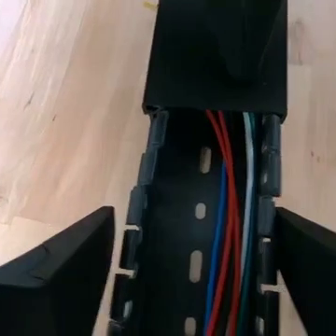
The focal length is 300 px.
- Depth estimate for the surface at <70, 127>, please. Round it.
- Approximately 16 cm
- how much deeper in the frame is the surface at <138, 69> than the surface at <218, 43>
Round it.
- Approximately 6 cm
- Camera distance of the surface at <287, 121>? Round it.
- Approximately 15 cm
- Can you tell how far the surface at <243, 15> is from the camera? Round it.
- Approximately 9 cm
